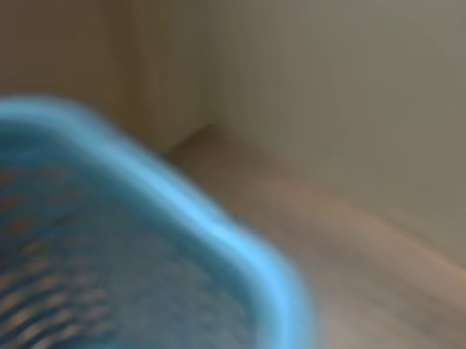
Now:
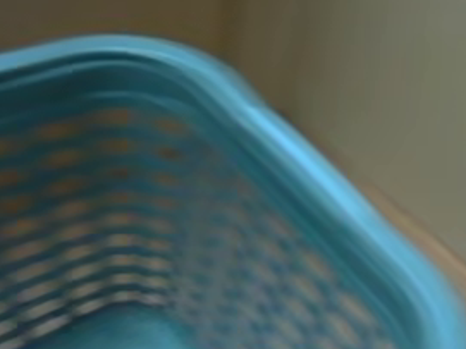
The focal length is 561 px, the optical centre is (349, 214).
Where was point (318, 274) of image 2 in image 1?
[198, 277]
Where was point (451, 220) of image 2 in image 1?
[385, 193]
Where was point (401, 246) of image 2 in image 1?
[251, 239]
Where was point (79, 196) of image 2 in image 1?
out of view
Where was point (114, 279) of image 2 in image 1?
[56, 317]
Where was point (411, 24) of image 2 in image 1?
[297, 19]
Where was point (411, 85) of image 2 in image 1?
[314, 74]
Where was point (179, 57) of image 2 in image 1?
[40, 111]
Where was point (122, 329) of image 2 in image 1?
out of view
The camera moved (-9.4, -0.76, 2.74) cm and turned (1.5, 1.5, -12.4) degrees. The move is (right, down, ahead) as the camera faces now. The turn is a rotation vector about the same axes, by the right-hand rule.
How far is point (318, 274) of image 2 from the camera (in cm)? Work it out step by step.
Same point in image 1: (198, 277)
Lens distortion: small
With the camera's turn undone = (198, 277) rotated by (-1.5, -1.5, 12.4) degrees = (170, 256)
Disparity in x = 170 - 318 = -148 px
Pixels from centre = 170 - 349 = -179 px
Depth = (focal length · move right - pixels from centre · move ahead) / disparity = (561 · (-9.4) - (-179) · 2.74) / (-148) = (-5273.4 - (-490.46)) / (-148) = -4782.94 / (-148) = 32.3 cm
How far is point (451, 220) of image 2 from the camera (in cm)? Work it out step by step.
Same point in image 1: (385, 193)
Lens distortion: small
With the camera's turn undone = (385, 193) rotated by (-1.5, -1.5, 12.4) degrees = (372, 214)
Disparity in x = 372 - 451 = -79 px
Pixels from centre = 372 - 349 = 23 px
Depth = (focal length · move right - pixels from centre · move ahead) / disparity = (561 · (-9.4) - 23 · 2.74) / (-79) = (-5273.4 - 63.02) / (-79) = -5336.42 / (-79) = 67.5 cm
